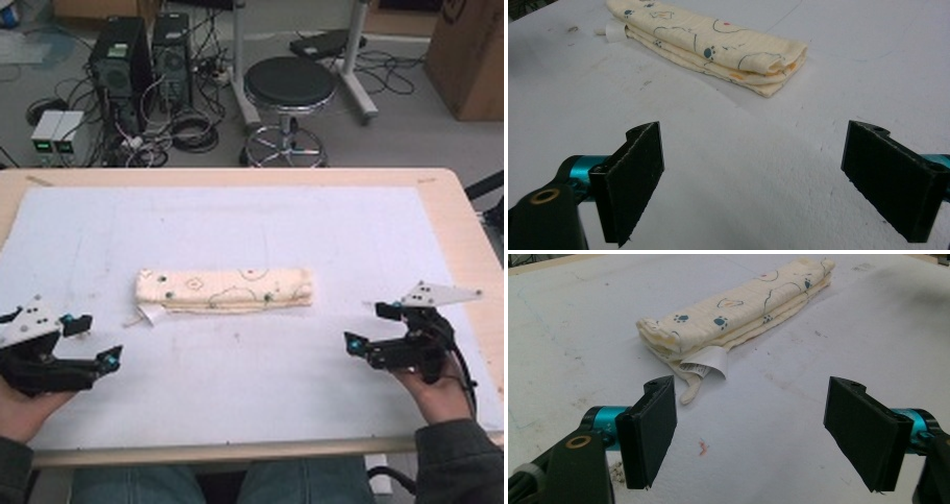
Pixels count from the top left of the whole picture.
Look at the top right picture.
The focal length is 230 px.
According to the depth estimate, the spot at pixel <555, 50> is 337 mm from the camera.
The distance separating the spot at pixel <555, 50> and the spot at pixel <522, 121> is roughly 146 mm.
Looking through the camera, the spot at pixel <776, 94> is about 207 mm away.
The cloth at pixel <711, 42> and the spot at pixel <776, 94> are 85 mm apart.
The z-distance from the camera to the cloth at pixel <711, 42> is 229 mm.
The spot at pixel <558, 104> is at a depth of 252 mm.
